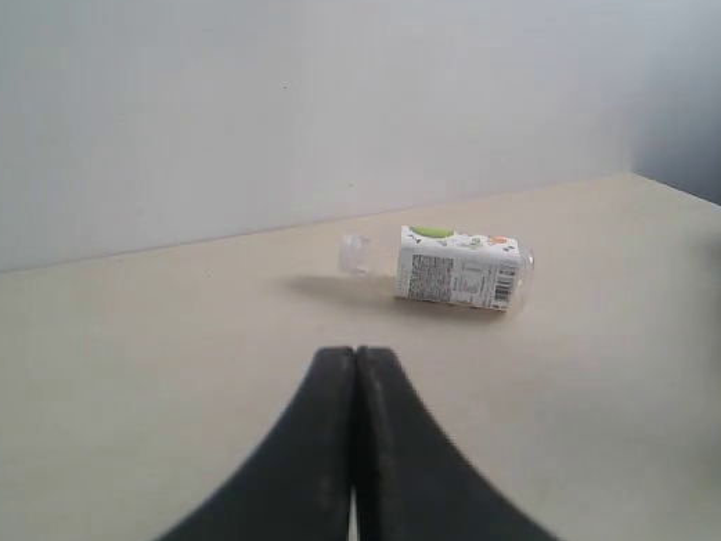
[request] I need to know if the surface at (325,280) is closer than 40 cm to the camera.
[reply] No
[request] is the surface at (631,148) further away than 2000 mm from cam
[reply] No
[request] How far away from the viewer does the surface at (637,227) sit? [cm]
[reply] Approximately 87.8 cm
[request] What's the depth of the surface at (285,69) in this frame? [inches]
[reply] Approximately 27.2 in
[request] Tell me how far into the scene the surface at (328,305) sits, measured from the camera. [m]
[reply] Approximately 0.634 m
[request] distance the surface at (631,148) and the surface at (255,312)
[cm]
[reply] Approximately 72.6 cm
